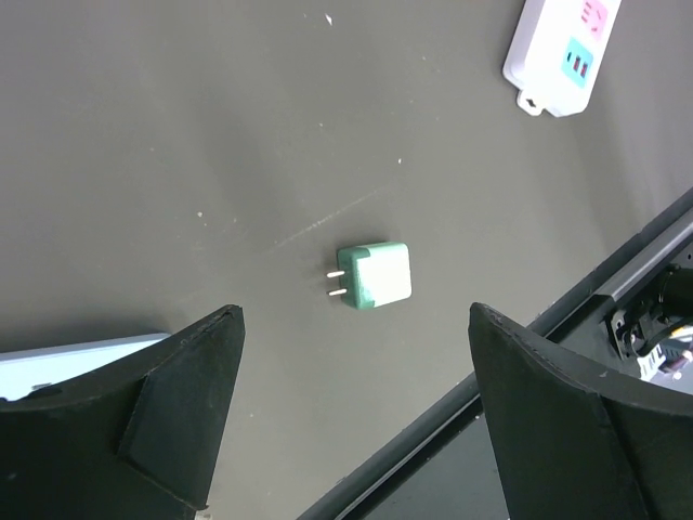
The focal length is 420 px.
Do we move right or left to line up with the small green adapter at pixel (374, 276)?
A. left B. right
B. right
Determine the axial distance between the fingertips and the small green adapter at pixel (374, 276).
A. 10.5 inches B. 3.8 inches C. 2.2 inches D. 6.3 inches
B. 3.8 inches
